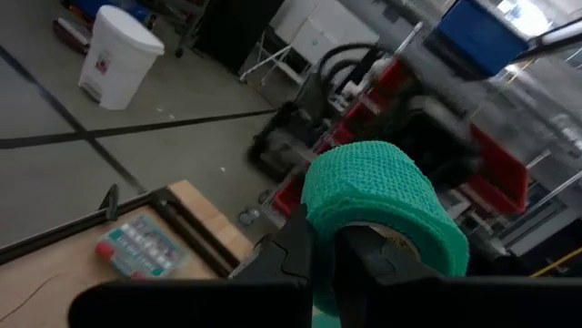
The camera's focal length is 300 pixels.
Q1. From the camera's point of view, is the spot at [265, 206] more than 3ft away?
A1. Yep

Q2. What's the as-the-crow-flies distance from the roll located at [382, 195] to the spot at [556, 114]?
A2. 15.2ft

Q3. Checking: how far is the spot at [82, 202] from my camera right now?
A3. 4.9ft

Q4. what depth is the roll located at [382, 195] at
A4. 0.3ft

Q5. Do you think the spot at [199, 162] or the spot at [484, 182] is closer to the camera?
A5. The spot at [484, 182]

